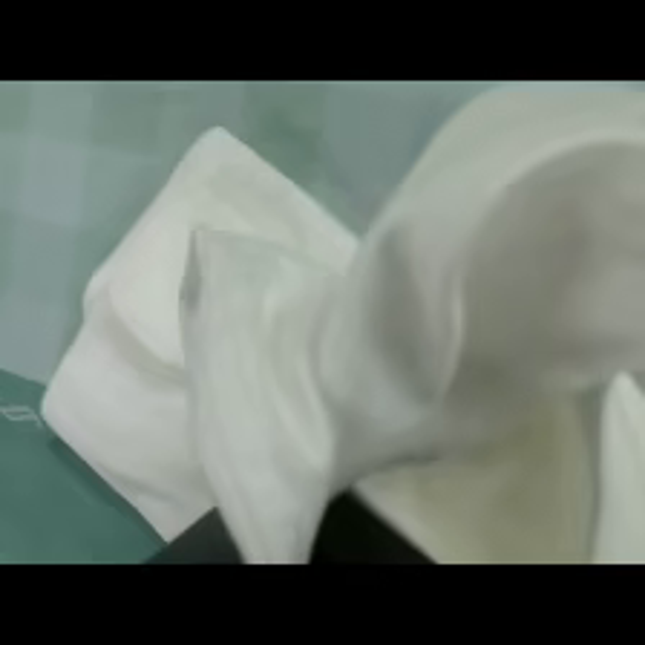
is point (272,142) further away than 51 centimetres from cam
No.
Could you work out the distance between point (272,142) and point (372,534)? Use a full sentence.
The distance of point (272,142) from point (372,534) is about 19.7 centimetres.
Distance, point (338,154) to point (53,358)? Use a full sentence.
Taking depth into account, point (338,154) and point (53,358) are 17.6 centimetres apart.
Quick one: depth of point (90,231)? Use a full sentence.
Point (90,231) is at a depth of 33.0 centimetres.
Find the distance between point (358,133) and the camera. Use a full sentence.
The estimated depth of point (358,133) from the camera is 27.3 centimetres.
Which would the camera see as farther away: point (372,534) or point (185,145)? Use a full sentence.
Seen from the camera, of point (372,534) and point (185,145) the further one is point (185,145).
